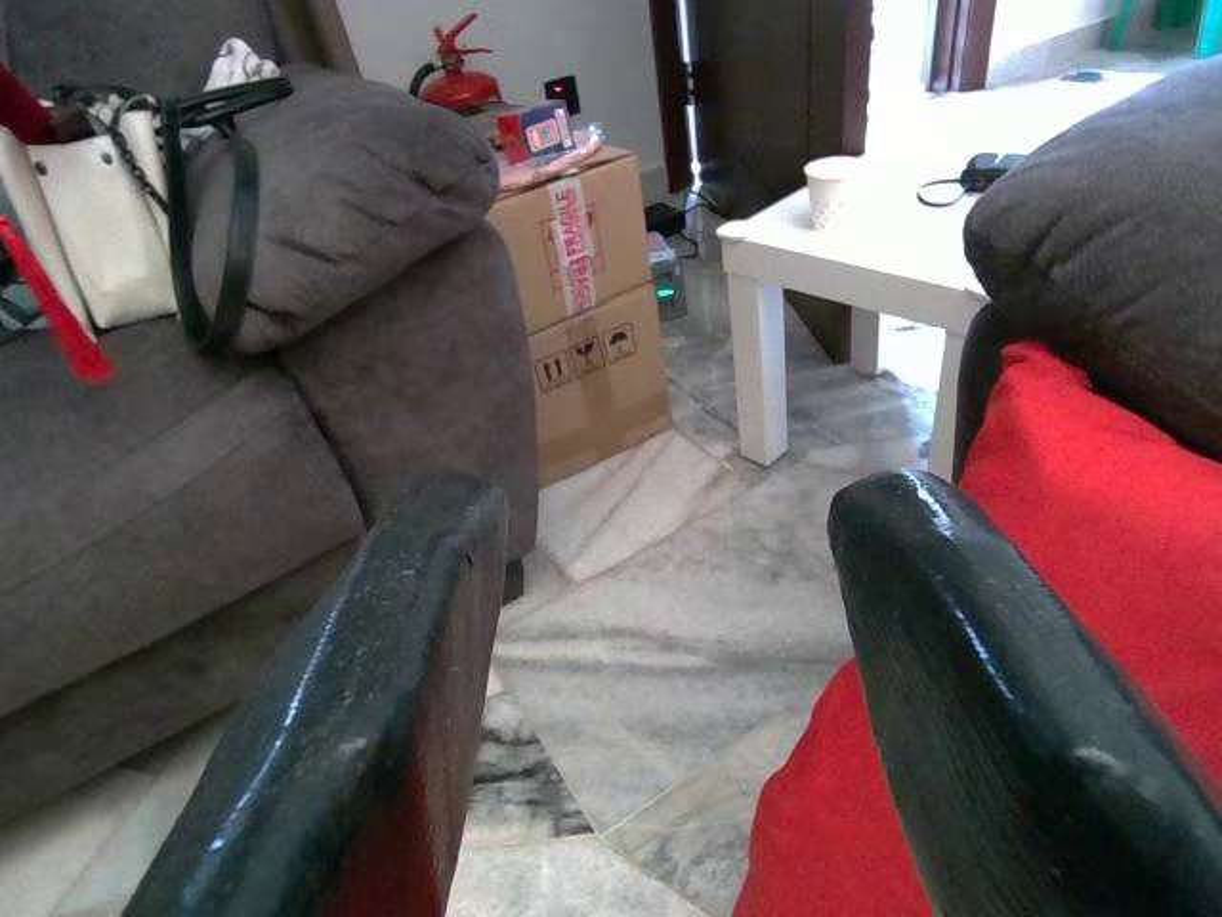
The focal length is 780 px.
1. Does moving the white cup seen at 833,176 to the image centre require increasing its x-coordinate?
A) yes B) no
B
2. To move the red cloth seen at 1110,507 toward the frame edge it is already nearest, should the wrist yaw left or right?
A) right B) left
B
